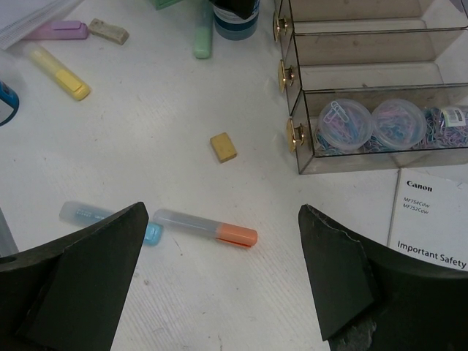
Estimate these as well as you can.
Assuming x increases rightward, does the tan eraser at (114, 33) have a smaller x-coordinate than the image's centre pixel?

yes

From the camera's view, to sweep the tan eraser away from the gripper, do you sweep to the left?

yes

